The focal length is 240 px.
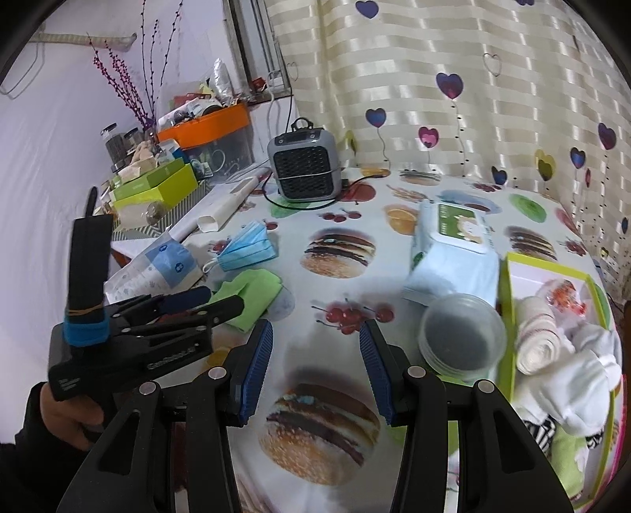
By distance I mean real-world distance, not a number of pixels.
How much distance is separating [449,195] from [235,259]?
0.391 meters

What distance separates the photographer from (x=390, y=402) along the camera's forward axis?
6.8cm

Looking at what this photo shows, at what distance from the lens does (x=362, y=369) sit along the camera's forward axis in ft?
0.650

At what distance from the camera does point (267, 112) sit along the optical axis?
2.013 ft

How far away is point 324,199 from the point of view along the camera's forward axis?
0.433m

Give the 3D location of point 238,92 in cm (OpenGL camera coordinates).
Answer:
(-23.1, 52.3, -57.7)

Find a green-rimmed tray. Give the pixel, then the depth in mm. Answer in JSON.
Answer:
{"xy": [507, 316], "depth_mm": 178}

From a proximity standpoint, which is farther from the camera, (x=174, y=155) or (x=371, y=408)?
(x=174, y=155)

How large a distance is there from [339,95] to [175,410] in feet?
2.000

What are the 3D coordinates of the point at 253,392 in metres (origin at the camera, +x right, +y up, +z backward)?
(-0.022, -0.046, -0.078)

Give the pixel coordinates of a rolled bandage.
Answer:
[536,339]

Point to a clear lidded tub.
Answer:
(462,336)

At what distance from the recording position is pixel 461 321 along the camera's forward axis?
5.90 inches

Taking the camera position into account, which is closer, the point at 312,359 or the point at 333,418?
the point at 333,418

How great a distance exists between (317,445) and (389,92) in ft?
1.955

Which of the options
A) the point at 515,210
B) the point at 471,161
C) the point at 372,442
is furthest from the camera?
the point at 471,161

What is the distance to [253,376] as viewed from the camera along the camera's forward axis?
8.1 centimetres

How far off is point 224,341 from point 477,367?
0.239m

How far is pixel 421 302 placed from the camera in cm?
20.9

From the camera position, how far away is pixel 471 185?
0.413 metres
